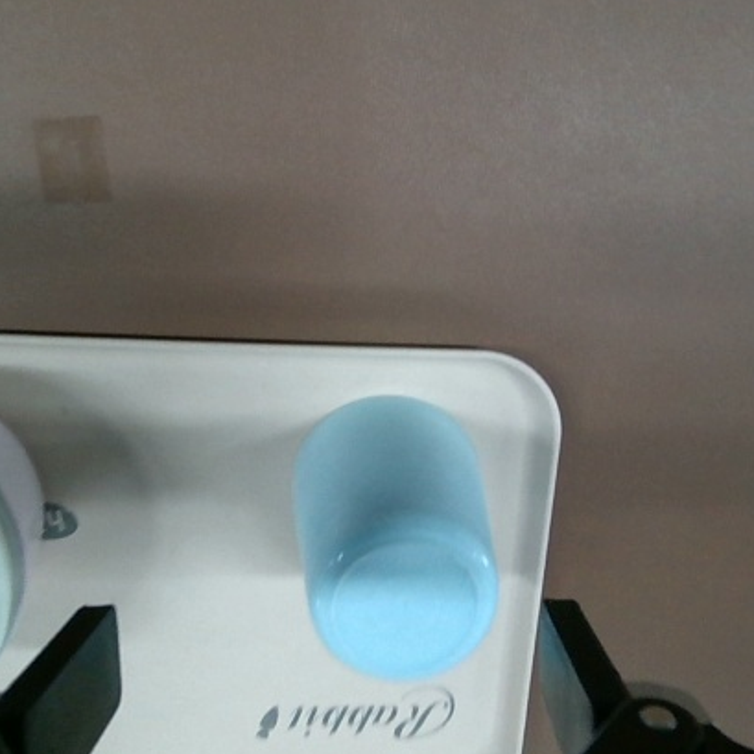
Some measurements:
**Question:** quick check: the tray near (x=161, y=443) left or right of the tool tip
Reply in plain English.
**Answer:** To reach the tray near (x=161, y=443), the hand has to go left.

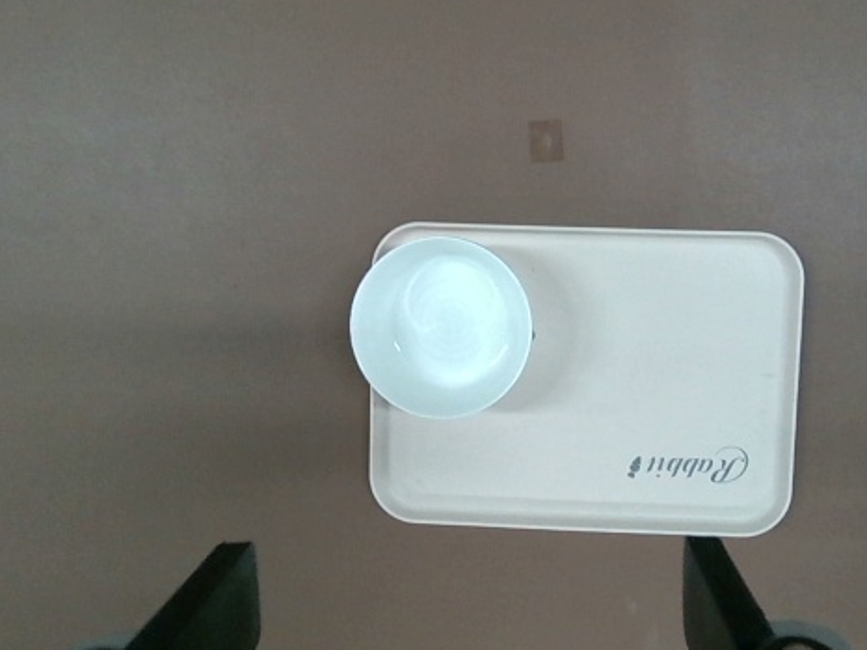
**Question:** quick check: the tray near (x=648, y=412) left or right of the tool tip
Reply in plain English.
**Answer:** To reach the tray near (x=648, y=412), the hand has to go right.

